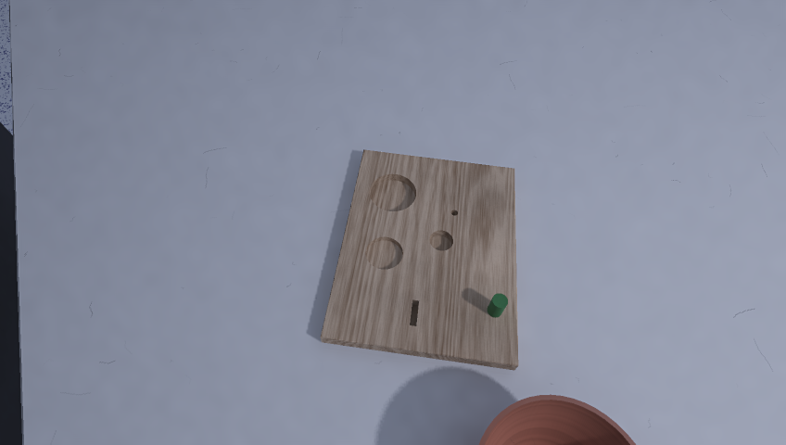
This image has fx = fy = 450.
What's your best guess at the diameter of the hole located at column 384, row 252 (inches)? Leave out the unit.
1
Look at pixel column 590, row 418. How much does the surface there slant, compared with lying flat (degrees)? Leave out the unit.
68
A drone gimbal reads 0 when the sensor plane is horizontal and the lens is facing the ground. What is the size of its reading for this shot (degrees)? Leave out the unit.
34
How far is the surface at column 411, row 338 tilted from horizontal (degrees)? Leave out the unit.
0
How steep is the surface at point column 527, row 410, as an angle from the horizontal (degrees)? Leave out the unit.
68
